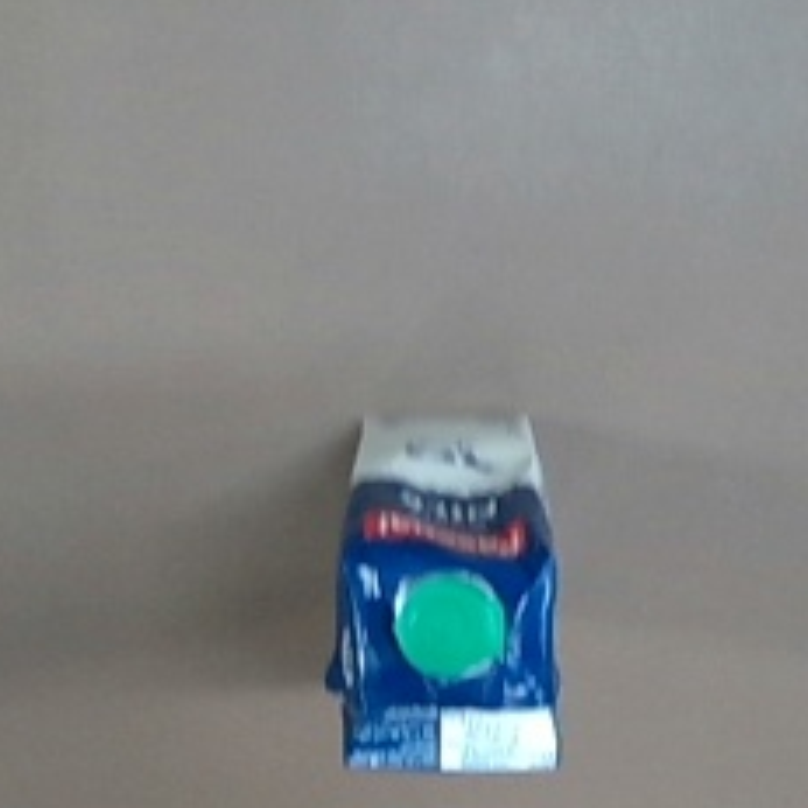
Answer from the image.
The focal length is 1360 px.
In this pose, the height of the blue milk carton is 8 inches.
